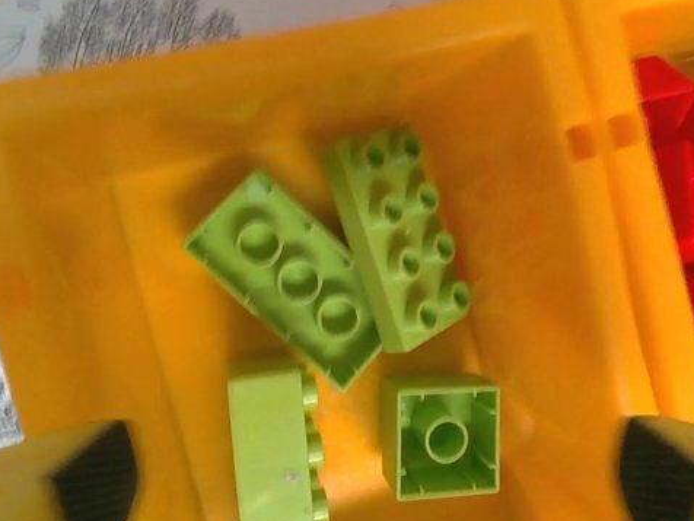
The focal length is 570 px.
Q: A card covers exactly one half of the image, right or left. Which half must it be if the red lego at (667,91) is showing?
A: Left
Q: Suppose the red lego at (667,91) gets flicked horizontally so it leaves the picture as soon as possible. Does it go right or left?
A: Right
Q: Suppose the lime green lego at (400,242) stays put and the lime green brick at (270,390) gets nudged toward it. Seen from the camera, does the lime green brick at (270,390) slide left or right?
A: Right
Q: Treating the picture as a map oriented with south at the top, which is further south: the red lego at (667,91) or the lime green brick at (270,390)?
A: The red lego
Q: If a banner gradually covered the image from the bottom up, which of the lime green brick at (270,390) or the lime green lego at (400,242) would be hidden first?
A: The lime green brick
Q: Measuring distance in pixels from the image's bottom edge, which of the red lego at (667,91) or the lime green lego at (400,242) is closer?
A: The lime green lego
